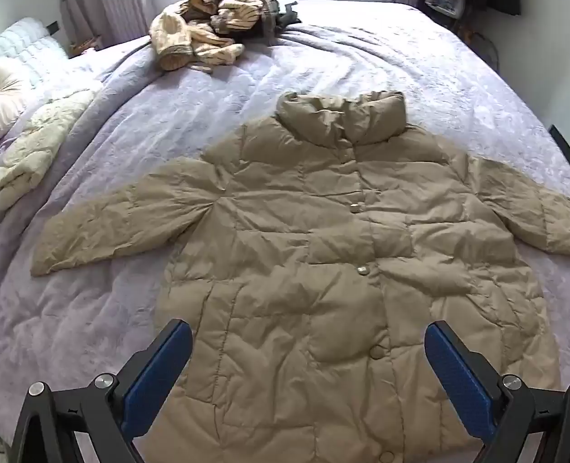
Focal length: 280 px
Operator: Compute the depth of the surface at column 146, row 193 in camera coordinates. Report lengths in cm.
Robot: 46.4 cm
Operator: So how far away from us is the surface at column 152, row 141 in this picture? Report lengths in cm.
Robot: 57.6 cm
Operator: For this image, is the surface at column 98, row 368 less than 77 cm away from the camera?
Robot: yes
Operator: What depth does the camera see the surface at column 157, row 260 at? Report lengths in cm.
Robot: 41.0 cm
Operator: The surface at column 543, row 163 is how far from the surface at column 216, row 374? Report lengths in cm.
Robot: 78.7 cm
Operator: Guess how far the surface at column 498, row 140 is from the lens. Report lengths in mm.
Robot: 499 mm
